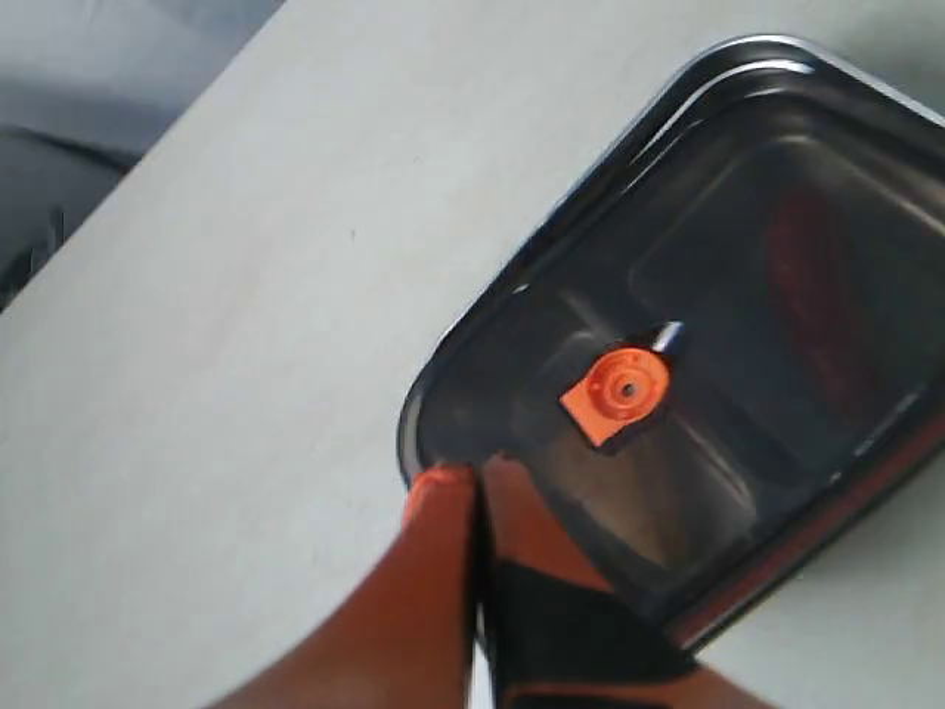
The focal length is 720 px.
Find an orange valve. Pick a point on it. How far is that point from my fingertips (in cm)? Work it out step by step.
Where the fingertips would meet: at (480, 515), depth ≈ 12.0 cm
Orange valve: at (625, 384), depth ≈ 24.4 cm
Forward = object depth - fingertip depth = 24.4 - 12.0 = 12.4 cm
Right of the fingertips ≈ 5.0 cm
Down from the fingertips ≈ -1.1 cm
Total distance = sqrt(forward^2 + right^2 + down^2) = sqrt(12.4^2 + 5.0^2 + (-1.1)^2) = 13.4 cm
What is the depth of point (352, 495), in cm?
41.2
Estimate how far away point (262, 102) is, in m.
0.555
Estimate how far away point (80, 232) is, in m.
0.673
